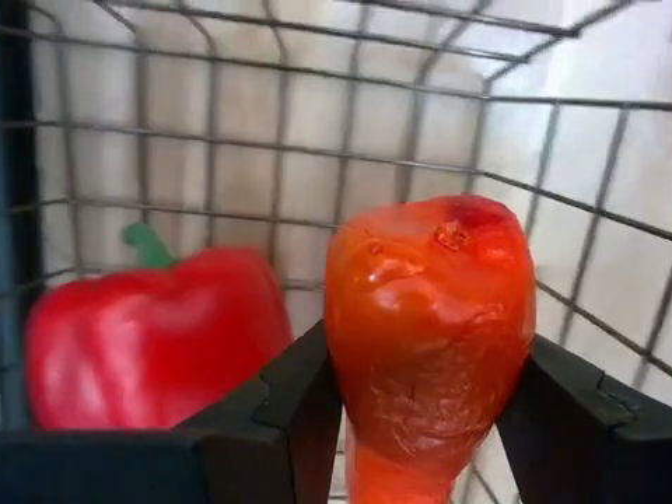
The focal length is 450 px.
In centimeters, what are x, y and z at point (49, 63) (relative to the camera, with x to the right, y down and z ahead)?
(-10.0, -6.6, 16.8)

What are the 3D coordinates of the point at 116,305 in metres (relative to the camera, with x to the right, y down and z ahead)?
(-0.058, 0.014, 0.125)

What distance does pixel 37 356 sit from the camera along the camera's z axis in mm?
132

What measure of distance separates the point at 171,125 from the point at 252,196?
0.04 m

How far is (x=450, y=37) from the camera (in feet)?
0.54

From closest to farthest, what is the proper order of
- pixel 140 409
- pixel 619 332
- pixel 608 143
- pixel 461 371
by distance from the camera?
pixel 461 371, pixel 140 409, pixel 608 143, pixel 619 332

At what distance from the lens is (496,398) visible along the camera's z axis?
77mm

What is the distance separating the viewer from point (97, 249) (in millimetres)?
190

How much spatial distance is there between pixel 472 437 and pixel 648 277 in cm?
16.3

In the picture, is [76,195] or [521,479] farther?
[76,195]

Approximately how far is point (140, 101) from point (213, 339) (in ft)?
0.32

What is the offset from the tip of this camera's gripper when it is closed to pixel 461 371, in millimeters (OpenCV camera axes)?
(1, -1, -36)

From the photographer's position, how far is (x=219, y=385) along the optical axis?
5.06 inches

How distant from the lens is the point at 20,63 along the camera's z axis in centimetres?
16.2

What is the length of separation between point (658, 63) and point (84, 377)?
0.22m

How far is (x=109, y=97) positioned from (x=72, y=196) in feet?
0.14

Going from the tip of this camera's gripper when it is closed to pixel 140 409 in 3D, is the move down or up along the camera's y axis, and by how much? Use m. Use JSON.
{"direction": "down", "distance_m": 0.021}

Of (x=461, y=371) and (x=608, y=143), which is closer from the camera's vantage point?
(x=461, y=371)

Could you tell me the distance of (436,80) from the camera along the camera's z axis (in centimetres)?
16.9

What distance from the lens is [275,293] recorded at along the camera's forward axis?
0.505ft

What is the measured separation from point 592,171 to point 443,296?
148mm

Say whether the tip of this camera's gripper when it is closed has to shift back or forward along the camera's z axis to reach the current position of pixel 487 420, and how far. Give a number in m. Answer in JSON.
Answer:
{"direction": "back", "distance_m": 0.028}

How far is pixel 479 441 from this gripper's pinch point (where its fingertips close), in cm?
2.9

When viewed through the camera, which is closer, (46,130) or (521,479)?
(521,479)

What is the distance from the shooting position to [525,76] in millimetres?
168

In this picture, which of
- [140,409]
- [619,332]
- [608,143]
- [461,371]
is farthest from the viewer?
[619,332]

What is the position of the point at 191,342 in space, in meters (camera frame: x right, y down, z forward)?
(-0.039, 0.025, 0.127)
